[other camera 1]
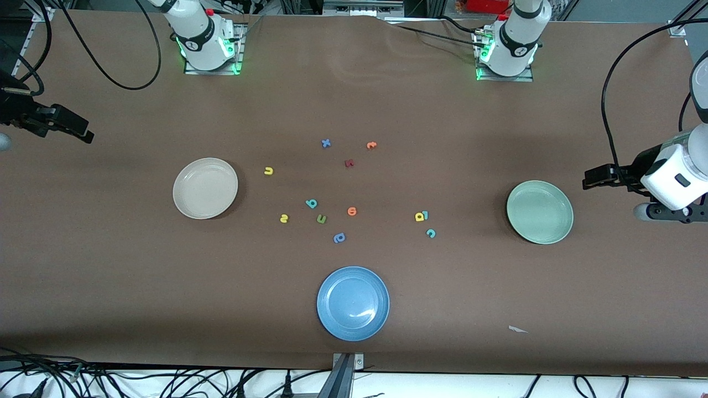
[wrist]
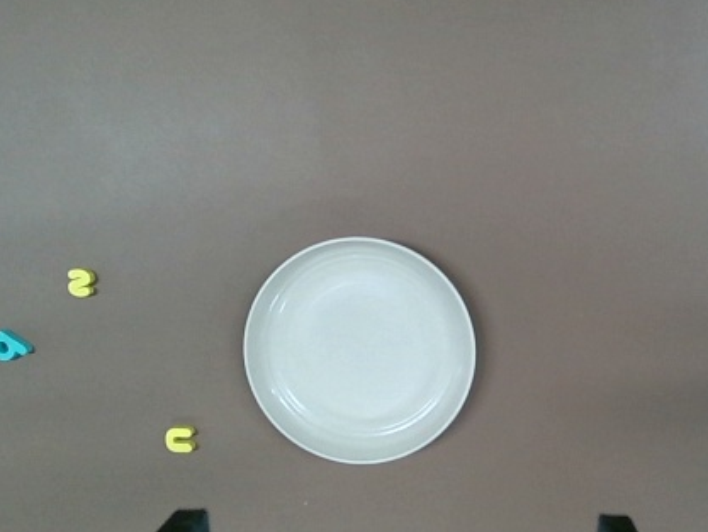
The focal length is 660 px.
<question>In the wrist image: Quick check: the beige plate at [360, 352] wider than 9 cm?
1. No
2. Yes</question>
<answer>2. Yes</answer>
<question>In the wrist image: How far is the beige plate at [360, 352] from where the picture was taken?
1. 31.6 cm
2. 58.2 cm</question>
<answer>2. 58.2 cm</answer>
